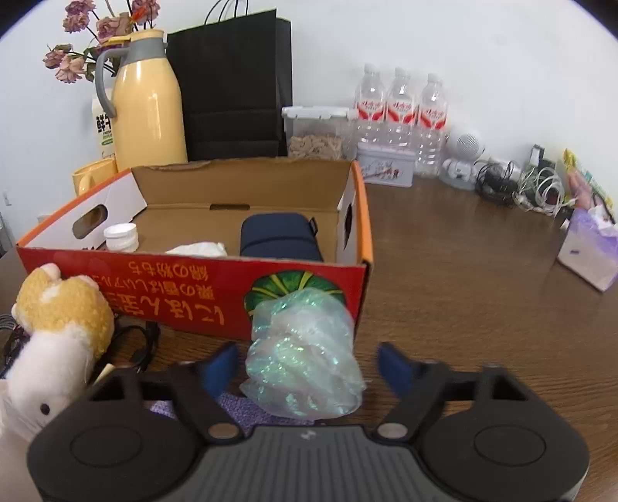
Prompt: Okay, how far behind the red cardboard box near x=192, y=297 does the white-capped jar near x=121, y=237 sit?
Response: 9.5 centimetres.

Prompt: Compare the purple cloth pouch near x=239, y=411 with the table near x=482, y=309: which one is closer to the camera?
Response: The purple cloth pouch.

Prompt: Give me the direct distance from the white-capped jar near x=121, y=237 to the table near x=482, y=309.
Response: 37.0 centimetres.

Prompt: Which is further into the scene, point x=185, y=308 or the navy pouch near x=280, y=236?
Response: The navy pouch near x=280, y=236.

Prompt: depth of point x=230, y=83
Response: 43.0 centimetres.

